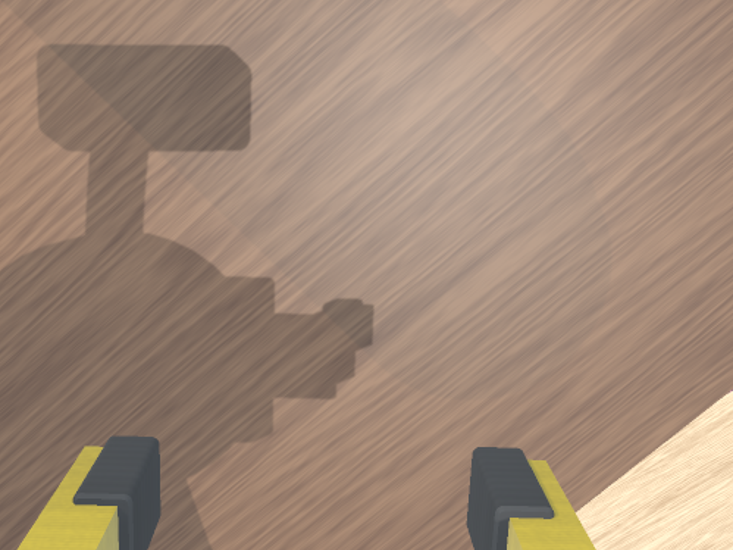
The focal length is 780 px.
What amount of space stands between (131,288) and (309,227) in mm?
55

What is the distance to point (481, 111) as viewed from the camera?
0.726ft

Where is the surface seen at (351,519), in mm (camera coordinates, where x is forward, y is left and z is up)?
(244, 5, -76)

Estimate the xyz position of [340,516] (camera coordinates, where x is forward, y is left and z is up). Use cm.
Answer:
(24.4, 0.8, -7.5)

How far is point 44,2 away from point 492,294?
0.496 ft

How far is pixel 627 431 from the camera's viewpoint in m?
0.244

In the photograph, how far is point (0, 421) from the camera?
9.05 inches

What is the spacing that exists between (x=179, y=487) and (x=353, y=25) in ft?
0.482

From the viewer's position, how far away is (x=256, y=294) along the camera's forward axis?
0.227 m

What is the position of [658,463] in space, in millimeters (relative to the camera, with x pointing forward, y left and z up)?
(951, -349, -226)

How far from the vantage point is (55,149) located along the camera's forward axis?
21.5cm

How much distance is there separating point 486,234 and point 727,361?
0.278 ft

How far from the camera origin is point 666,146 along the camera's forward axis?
0.745ft

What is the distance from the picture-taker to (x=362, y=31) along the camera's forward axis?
21.4 centimetres

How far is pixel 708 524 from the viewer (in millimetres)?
972

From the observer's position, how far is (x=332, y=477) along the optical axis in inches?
9.48
